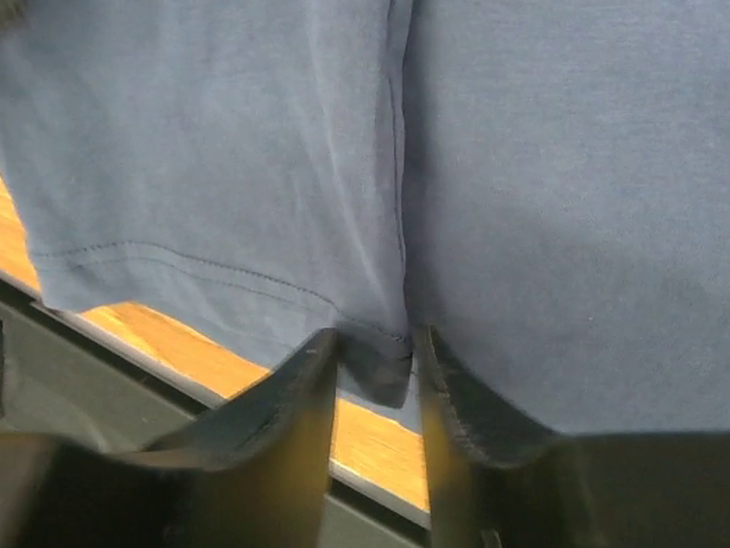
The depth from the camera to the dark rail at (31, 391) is twenty-nine centimetres.
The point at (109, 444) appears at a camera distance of twenty-eight centimetres.
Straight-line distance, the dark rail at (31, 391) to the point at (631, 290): twenty-eight centimetres.
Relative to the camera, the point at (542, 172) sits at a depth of thirteen centimetres.
